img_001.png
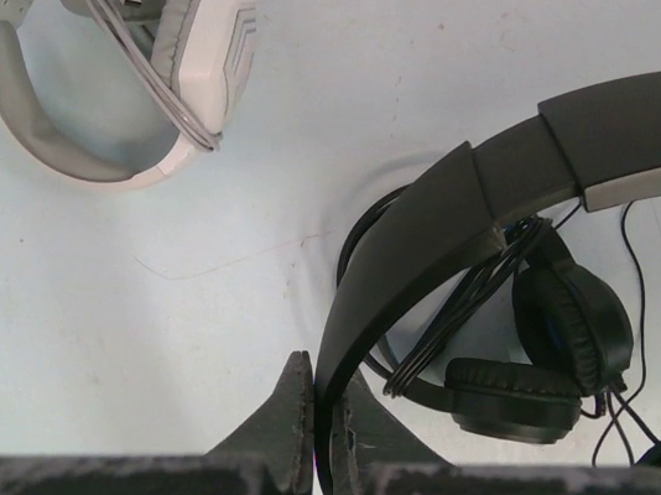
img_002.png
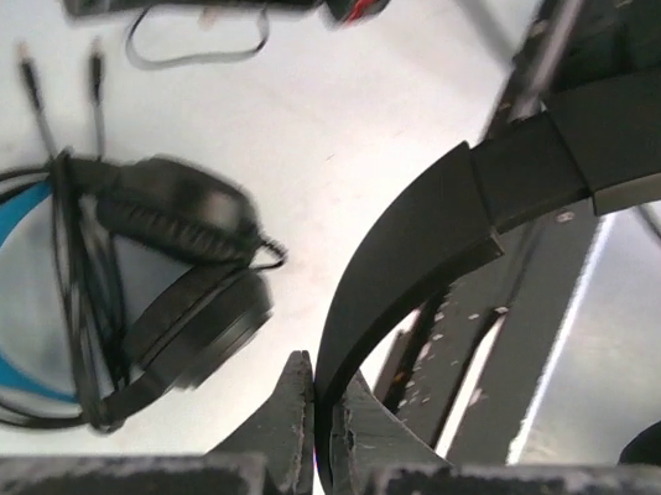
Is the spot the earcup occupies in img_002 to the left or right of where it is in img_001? left
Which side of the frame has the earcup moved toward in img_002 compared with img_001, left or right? left
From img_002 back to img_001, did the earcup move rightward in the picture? yes
